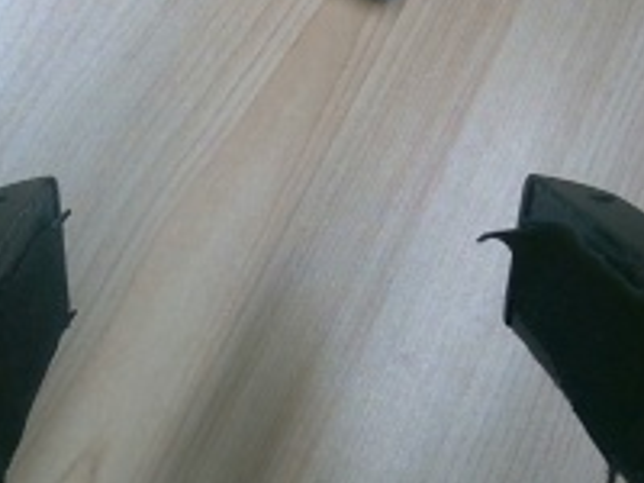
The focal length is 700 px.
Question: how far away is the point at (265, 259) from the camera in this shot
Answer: The point at (265, 259) sits about 0.161 meters away.

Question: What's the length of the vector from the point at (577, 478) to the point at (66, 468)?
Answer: Approximately 0.114 meters.

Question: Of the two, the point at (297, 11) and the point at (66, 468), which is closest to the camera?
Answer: That's the point at (66, 468).

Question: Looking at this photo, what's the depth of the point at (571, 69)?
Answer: I'd say 0.189 meters.

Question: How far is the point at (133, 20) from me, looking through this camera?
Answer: Approximately 0.168 meters.

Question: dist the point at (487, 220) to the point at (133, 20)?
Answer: Around 0.099 meters, point to point.

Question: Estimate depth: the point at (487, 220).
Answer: The depth is 0.175 meters.

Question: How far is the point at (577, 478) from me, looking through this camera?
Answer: 0.165 meters, roughly.

